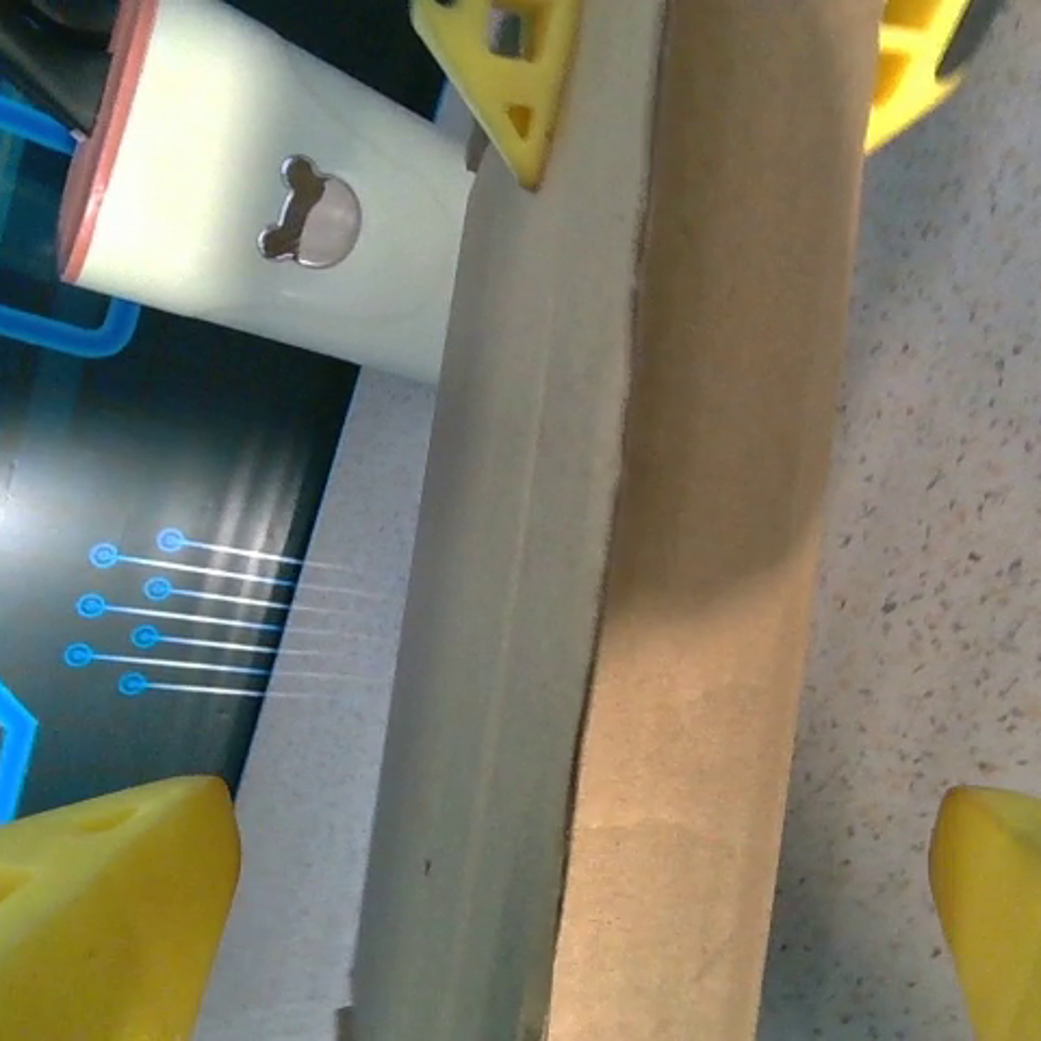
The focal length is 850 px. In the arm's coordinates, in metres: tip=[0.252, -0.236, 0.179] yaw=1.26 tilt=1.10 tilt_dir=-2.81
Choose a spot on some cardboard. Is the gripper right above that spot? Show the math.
Cardboard: at (577, 825)
Spot straight below the gripper: (726, 826)
Gap right in the picture ≈ -0.009 m
Gap up in the picture ≈ 0.000 m
Picture right, in the arm's axes = (cos(yaw), sin(yaw)) = (cos(1.26), sin(1.26)) = (0.306, 0.952)
Picture up, in the arm's axes = (-sin(yaw), cos(yaw)) = (-0.952, 0.306)
Move = gap right × picture right + gap up × picture up = -0.009 × (0.306, 0.952) + 0.000 × (-0.952, 0.306) = (-0.003, -0.009) m
New position = tip + move = (0.252, -0.236) + (-0.003, -0.009) = (0.249, -0.245) m
Distance to move = √((-0.003)² + (-0.009)²) = 0.009 m
Lined up (within 0.02 m)? 0.009 < 0.02, so yes
